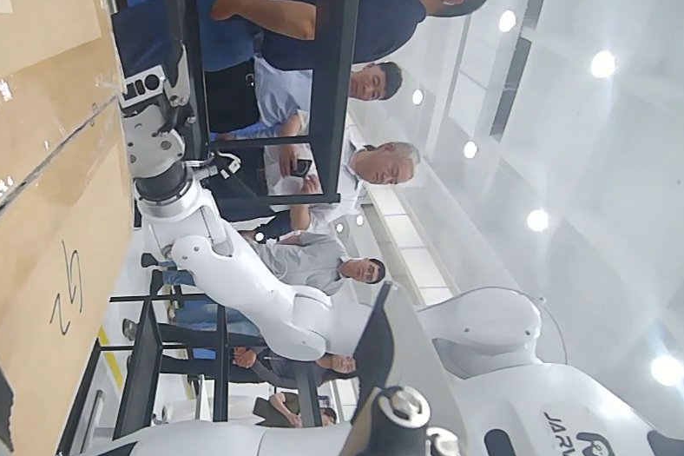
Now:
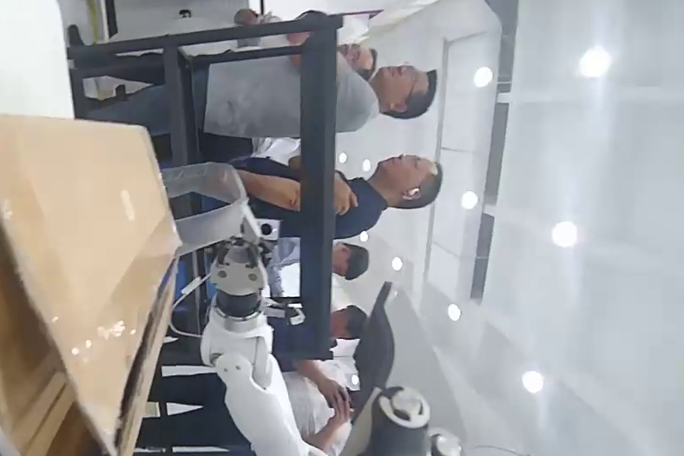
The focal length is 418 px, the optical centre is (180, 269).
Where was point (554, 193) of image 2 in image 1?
[601, 15]
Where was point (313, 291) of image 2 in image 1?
[324, 132]
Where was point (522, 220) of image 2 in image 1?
[561, 46]
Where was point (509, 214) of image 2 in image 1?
[547, 39]
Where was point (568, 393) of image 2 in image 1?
[570, 231]
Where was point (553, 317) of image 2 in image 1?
[572, 156]
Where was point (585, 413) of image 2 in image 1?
[583, 253]
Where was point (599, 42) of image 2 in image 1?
out of view
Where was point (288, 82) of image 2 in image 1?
out of view
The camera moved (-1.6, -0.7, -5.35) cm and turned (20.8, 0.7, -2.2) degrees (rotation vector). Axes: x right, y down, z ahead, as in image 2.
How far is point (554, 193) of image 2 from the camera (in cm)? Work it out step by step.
Same point in image 1: (601, 15)
Lens distortion: too large to triangulate
Estimated depth ≈ 407.2 cm
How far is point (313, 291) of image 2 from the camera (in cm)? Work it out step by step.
Same point in image 1: (324, 132)
Lens distortion: small
With the camera's turn undone = (324, 132) rotated by (-20.8, -0.7, 2.2) degrees = (314, 294)
Parallax in y = 294 − 291 = 3 px, too small to triangulate
Estimated depth ≈ 112.4 cm
